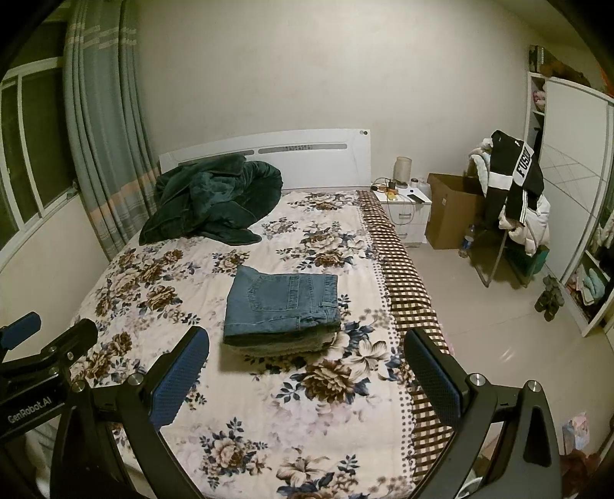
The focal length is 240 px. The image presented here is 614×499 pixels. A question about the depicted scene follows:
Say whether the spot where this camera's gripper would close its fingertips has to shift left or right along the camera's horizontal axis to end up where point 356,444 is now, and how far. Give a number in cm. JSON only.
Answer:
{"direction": "right", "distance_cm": 14.8}

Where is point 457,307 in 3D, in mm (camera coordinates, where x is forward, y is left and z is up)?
(1520, -1171, -353)

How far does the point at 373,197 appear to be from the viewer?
1814 millimetres

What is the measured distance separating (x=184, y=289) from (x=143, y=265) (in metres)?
0.444

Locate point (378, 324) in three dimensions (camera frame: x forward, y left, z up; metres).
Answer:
(0.840, -0.277, -0.236)

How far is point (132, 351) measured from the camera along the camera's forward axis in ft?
2.474

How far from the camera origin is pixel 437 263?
192.2 cm

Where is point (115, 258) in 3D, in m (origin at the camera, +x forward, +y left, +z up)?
(1.278, 1.331, 0.019)

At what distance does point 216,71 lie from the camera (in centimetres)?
143.8

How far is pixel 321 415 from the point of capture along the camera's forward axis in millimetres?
602

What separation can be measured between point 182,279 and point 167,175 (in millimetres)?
1365

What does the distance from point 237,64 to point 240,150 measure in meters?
0.818

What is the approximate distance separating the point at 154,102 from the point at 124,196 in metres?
0.953

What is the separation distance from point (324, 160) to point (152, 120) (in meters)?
1.735

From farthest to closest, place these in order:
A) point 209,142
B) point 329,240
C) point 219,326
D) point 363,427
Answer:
1. point 209,142
2. point 329,240
3. point 219,326
4. point 363,427

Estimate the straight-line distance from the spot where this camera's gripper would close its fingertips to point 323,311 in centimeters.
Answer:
52.3

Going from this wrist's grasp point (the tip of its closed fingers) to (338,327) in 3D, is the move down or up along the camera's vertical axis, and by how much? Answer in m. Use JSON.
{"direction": "down", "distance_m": 0.151}

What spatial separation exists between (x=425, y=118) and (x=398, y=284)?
5.528ft

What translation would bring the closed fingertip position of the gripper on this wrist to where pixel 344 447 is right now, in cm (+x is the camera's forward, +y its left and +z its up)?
(39.4, -11.4, -50.2)

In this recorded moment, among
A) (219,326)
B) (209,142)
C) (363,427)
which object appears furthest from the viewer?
(209,142)

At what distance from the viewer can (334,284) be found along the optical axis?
735mm

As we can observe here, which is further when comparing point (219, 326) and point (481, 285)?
point (481, 285)

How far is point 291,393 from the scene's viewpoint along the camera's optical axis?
26.10 inches

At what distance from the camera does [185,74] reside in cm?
140.8

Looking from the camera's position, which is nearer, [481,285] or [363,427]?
[363,427]

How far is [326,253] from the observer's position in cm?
122.9
